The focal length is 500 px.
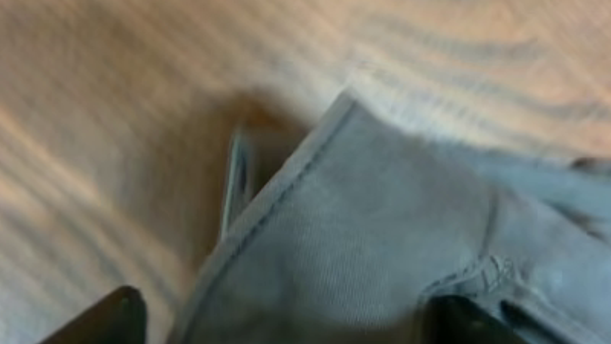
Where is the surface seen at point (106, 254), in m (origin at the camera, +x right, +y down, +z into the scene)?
(-0.056, 0.023, 0.139)

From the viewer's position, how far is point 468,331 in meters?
0.084

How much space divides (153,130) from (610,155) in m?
0.149

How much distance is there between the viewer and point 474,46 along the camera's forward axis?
0.518 feet

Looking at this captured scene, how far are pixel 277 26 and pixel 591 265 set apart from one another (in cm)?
11.2

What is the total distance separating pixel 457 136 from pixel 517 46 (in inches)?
1.44

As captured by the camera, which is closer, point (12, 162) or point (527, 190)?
point (12, 162)

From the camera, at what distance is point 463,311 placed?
0.089 m

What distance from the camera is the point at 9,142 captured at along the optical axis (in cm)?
13.3

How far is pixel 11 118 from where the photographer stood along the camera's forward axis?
133mm

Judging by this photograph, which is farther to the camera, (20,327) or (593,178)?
(593,178)

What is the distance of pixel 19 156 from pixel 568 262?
6.03 inches

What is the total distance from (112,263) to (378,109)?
0.089 m

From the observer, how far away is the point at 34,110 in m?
0.134

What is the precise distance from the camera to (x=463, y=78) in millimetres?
157

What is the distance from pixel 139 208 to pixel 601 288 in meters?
0.132

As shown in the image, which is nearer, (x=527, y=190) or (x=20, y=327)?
(x=20, y=327)

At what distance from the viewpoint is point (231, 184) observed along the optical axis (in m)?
0.144

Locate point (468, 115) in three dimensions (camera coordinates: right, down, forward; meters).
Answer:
(0.052, -0.018, 0.158)

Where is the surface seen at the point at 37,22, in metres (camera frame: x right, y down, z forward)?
(-0.074, -0.041, 0.133)

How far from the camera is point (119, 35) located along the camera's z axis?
137 mm
